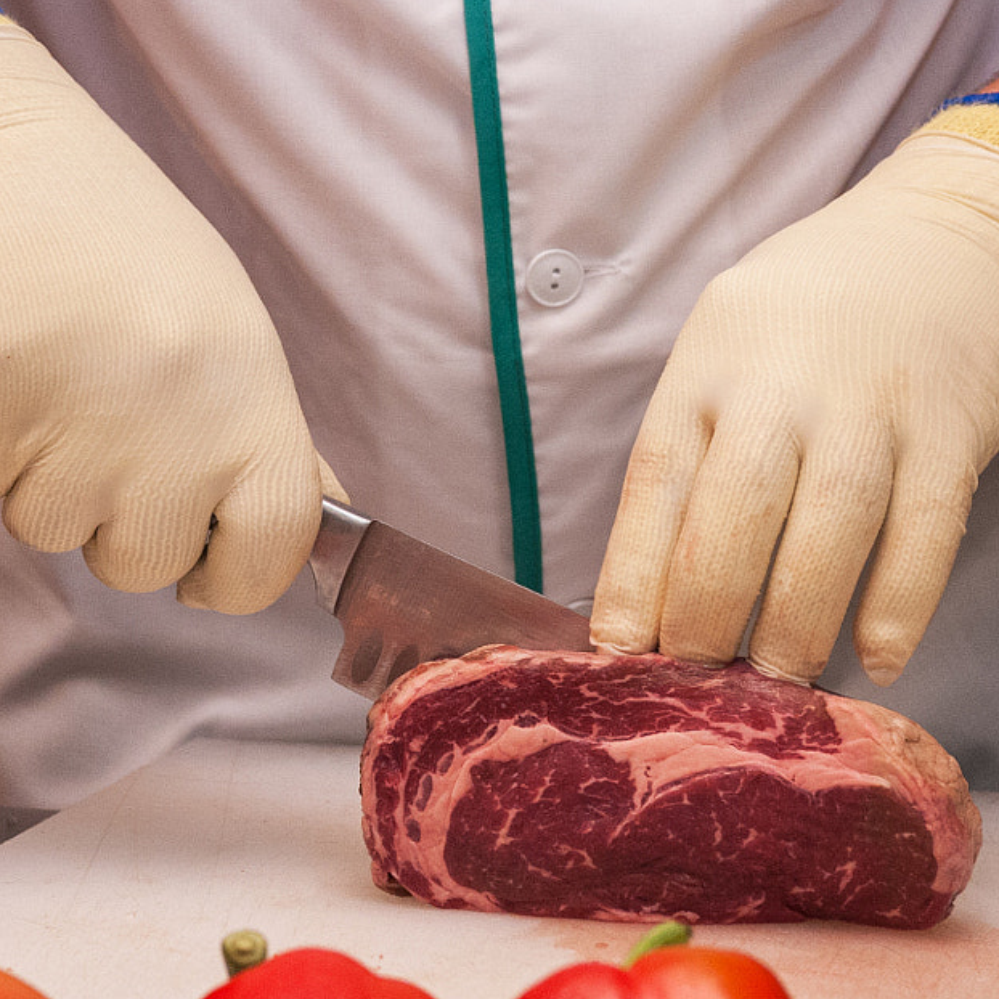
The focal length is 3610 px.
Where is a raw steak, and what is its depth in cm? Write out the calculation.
Pixel: (660, 795)
Edge pixels: (362, 770), (978, 826)
Size in pixels = sqrt((978 - 362)^2 + (826 - 770)^2) = 619 px
Real size ≈ 19.5 cm
Depth = focal length * real size / size in pixels = 3610 * 19.5 / 619 = 113.7 cm
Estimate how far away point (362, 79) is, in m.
1.236
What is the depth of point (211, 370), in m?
1.113
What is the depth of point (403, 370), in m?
1.251
